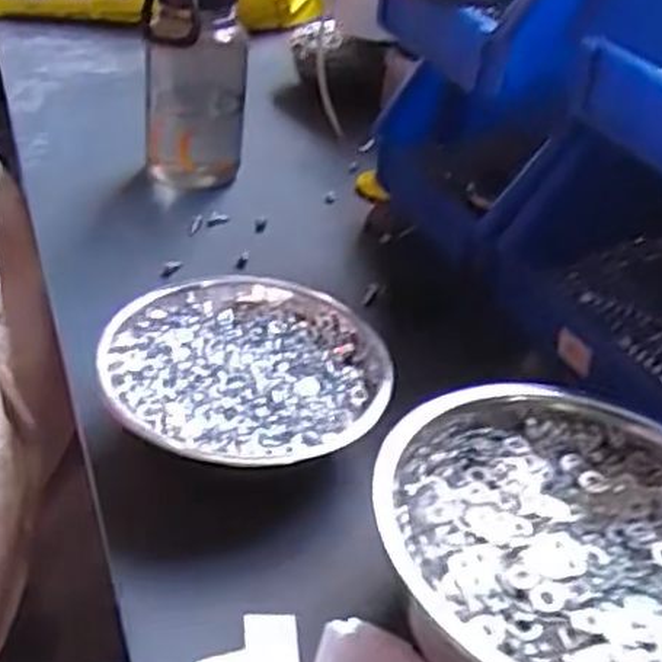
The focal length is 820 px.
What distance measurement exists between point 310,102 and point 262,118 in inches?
2.49

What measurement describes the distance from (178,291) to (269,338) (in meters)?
0.067

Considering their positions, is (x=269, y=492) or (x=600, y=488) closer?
(x=600, y=488)

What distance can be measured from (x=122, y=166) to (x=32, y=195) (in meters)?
0.093

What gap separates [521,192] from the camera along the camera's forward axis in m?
0.578

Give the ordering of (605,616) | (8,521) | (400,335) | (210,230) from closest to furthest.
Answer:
(605,616) → (8,521) → (400,335) → (210,230)

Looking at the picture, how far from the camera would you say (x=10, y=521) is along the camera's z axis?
0.568m

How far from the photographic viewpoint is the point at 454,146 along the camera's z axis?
0.757 metres

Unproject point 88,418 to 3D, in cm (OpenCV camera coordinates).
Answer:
(-15.7, 5.6, 51.7)

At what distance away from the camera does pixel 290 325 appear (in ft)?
1.772

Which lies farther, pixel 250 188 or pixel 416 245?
pixel 250 188

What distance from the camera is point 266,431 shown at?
454 millimetres

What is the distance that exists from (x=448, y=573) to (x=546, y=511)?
74mm

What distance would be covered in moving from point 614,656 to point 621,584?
0.128ft

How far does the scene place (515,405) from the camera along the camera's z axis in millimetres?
460

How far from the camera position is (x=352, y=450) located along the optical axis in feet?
1.633

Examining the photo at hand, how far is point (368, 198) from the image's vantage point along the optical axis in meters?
0.792

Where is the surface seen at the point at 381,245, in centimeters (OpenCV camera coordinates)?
(4.2, -7.5, 72.0)

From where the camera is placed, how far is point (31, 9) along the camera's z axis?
44.34 inches

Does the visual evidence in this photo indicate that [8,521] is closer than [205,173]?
Yes

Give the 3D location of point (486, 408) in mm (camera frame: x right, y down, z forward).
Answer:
(82, 41, 460)

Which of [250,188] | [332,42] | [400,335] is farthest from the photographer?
[332,42]

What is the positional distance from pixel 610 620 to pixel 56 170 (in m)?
0.654
